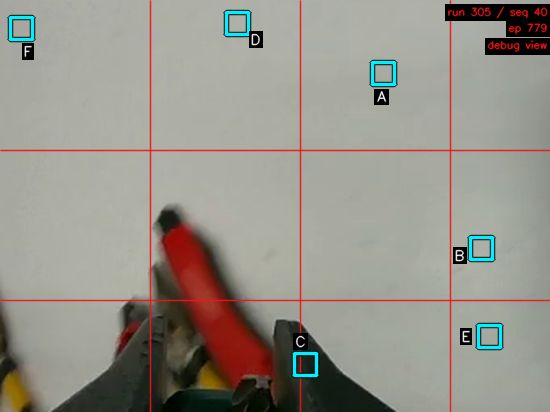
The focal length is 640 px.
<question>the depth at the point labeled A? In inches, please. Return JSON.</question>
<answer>{"estimate_in": 16.2}</answer>
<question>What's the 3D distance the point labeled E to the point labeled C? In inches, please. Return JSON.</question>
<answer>{"estimate_in": 10.9}</answer>
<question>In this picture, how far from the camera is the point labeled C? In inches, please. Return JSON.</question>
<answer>{"estimate_in": 4.5}</answer>
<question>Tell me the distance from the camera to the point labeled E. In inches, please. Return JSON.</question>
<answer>{"estimate_in": 14.2}</answer>
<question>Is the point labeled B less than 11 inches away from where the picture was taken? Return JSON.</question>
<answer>{"estimate": false}</answer>
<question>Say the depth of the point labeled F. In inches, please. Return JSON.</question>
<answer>{"estimate_in": 20.2}</answer>
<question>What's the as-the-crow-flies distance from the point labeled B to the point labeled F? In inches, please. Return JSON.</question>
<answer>{"estimate_in": 15.5}</answer>
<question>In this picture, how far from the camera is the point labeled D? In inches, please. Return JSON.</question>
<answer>{"estimate_in": 17.8}</answer>
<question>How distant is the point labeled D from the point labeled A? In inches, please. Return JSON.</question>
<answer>{"estimate_in": 4.4}</answer>
